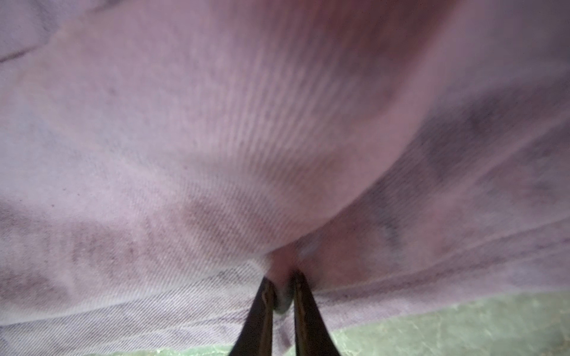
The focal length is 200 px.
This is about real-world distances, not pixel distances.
**Question:** I want to know how far point column 318, row 322 is from point column 211, row 296. Roughly is fine. Write numbers in words.
**Answer:** Five centimetres.

**Question:** I want to know how far point column 142, row 211 is from point column 53, row 292. Roughly is fine. Write numbers in words.
**Answer:** Six centimetres.

**Question:** I want to know how far point column 501, row 112 is from point column 139, row 253. Roughly is fine. Write numbers in words.
**Answer:** Fifteen centimetres.

**Question:** What depth does the camera see point column 501, row 112 at? Roughly is fine. Write numbers in words.
**Answer:** Seven centimetres.

**Question:** Which has more distance from the camera: point column 318, row 322 or point column 142, row 211?
**Answer:** Point column 142, row 211.

**Question:** please estimate depth for point column 139, row 253
Roughly is fine. Write numbers in words.
**Answer:** Nine centimetres.

